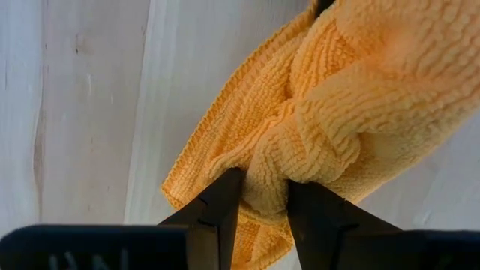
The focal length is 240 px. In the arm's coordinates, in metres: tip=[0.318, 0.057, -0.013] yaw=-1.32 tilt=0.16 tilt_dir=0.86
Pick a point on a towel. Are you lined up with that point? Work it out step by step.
Towel: at (352, 93)
Going straight down, the gripper lands at: (264, 179)
Gap right in the picture ≈ 0.030 m
Gap up in the picture ≈ 0.039 m
Picture right, in the arm's axes = (cos(yaw), sin(yaw)) = (cos(-1.32), sin(-1.32)) = (0.248, -0.969)
Picture up, in the arm's axes = (-sin(yaw), cos(yaw)) = (0.969, 0.248)
Move = gap right × picture right + gap up × picture up = 0.030 × (0.248, -0.969) + 0.039 × (0.969, 0.248) = (0.045, -0.019) m
Goal = tip + move = (0.318, 0.057) + (0.045, -0.019) = (0.363, 0.038) m
Length of the move = √(0.045² + (-0.019)²) = 0.049 m
Lined up (within 0.02 m)? 0.049 ≥ 0.02, so no
